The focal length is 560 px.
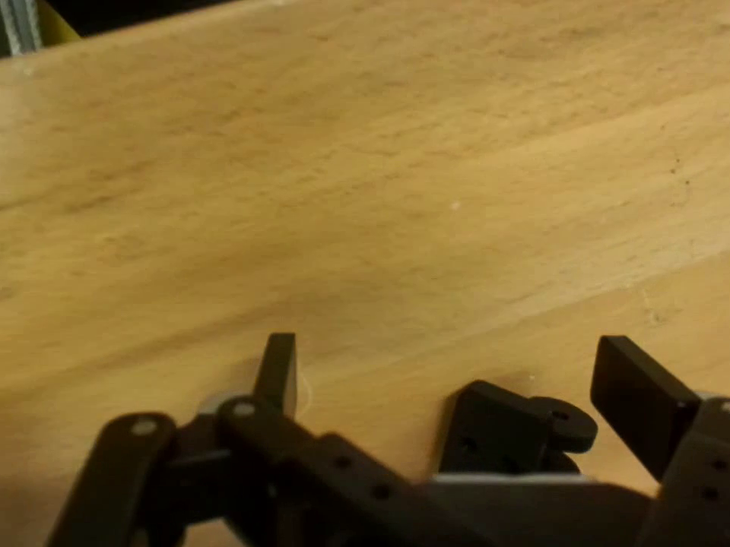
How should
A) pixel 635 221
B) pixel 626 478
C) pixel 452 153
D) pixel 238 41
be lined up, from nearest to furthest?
pixel 238 41 < pixel 452 153 < pixel 635 221 < pixel 626 478

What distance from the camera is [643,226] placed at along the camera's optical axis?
19.2 cm

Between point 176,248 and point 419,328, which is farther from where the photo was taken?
point 419,328

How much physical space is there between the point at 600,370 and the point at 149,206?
13.1cm

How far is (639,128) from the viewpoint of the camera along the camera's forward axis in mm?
179

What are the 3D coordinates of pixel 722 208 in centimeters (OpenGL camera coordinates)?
(12.3, 2.2, -19.8)

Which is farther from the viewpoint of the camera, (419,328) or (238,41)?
(419,328)

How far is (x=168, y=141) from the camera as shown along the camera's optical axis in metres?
0.145

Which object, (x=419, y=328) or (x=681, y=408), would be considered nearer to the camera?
(x=681, y=408)

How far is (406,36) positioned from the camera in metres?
0.152

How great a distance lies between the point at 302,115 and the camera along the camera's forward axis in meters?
0.151

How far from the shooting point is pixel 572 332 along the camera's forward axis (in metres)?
0.199

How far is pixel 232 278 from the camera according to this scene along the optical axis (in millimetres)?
161

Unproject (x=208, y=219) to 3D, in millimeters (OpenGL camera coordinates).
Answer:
(-44, 15, -154)

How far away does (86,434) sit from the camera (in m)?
0.165

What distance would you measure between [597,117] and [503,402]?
0.093 meters

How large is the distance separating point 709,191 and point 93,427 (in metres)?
0.213

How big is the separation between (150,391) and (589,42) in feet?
0.544

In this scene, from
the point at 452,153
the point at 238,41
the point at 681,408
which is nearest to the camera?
the point at 681,408

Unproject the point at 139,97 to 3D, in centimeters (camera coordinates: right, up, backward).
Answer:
(-5.7, 4.5, -14.0)

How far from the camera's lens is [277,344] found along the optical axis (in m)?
0.145

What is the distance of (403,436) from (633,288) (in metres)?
0.096

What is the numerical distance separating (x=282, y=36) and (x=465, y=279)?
9.1 centimetres
